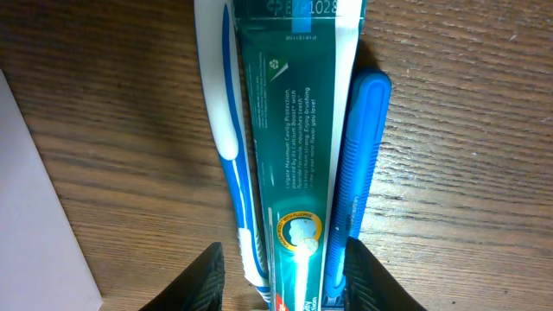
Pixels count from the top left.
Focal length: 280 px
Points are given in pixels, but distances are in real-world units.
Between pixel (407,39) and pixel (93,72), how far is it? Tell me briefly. Approximately 9 cm.
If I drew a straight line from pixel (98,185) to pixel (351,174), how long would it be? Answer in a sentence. The distance is about 9 cm.
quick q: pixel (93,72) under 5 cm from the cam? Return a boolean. false
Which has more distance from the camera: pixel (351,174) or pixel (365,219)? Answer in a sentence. Pixel (365,219) lies farther out.
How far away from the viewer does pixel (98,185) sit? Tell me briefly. 11 cm or so.
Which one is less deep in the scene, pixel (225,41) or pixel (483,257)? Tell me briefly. Pixel (225,41), I think.
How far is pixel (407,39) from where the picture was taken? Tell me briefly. 8 cm.
